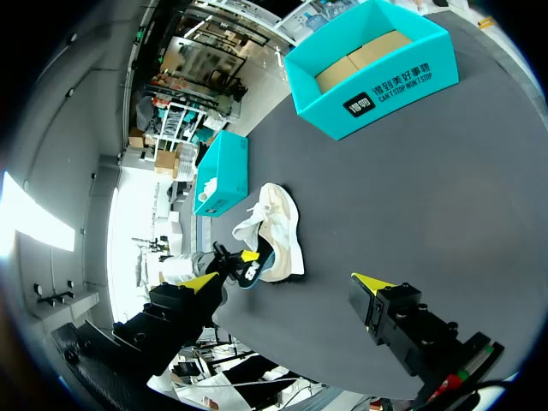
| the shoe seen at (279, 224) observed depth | 1.5 feet |
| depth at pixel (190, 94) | 7.9 feet |
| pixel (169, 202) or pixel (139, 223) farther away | pixel (169, 202) |
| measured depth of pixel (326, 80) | 1.5 feet |
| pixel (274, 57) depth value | 8.3 feet |
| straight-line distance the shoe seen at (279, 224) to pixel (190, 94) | 11.0 feet |
